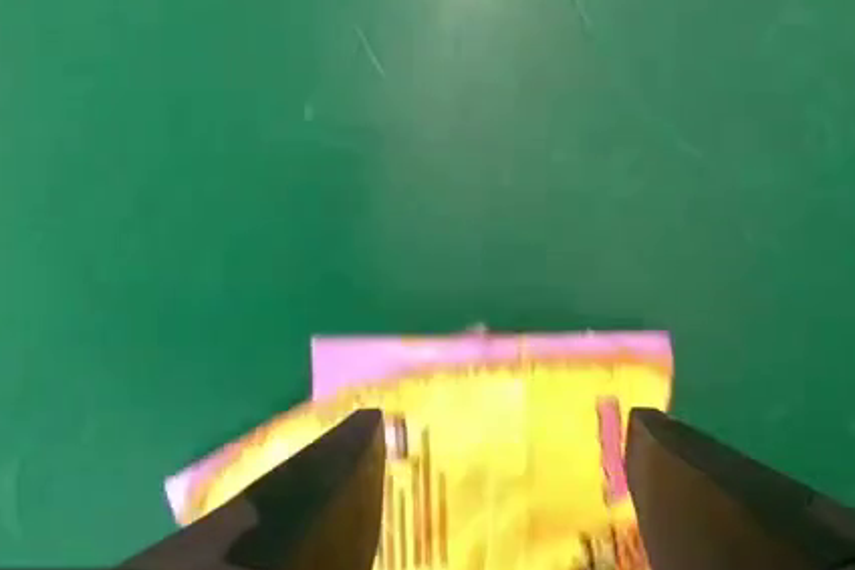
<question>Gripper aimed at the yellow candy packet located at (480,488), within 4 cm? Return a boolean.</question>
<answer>True</answer>
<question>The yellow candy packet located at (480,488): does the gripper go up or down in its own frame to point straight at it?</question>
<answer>Down</answer>
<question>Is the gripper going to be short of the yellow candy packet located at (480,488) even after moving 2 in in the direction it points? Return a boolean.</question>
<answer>False</answer>
